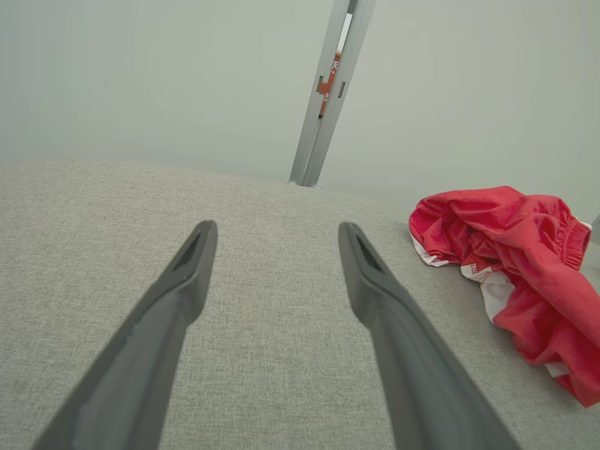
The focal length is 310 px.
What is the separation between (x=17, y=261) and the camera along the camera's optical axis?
8.54 inches

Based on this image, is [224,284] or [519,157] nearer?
[224,284]

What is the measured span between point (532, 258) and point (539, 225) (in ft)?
0.20

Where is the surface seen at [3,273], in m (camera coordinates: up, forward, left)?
(-0.038, 0.205, 0.225)

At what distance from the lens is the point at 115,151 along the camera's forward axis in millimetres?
668

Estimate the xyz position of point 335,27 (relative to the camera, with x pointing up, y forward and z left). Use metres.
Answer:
(0.404, 0.615, -0.072)

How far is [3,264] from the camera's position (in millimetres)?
211

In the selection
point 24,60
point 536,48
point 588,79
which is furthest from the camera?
point 588,79

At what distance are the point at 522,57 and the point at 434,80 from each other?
0.21 metres

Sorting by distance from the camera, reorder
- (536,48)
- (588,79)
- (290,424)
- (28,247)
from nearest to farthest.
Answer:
(290,424), (28,247), (536,48), (588,79)

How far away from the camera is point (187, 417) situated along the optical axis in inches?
6.68

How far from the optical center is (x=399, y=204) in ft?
2.86

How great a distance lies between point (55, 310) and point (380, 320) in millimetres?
226

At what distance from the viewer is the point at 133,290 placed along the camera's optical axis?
22.3 centimetres

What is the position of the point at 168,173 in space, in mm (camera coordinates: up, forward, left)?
(73, 408, 184)

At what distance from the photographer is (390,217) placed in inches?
17.44

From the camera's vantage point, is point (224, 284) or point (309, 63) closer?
point (224, 284)

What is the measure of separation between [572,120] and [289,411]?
101.9cm

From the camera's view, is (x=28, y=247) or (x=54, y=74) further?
(x=54, y=74)

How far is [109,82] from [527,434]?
807 millimetres

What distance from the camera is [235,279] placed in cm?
26.0

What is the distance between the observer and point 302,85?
26.13 inches

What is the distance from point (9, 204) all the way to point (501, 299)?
499 mm
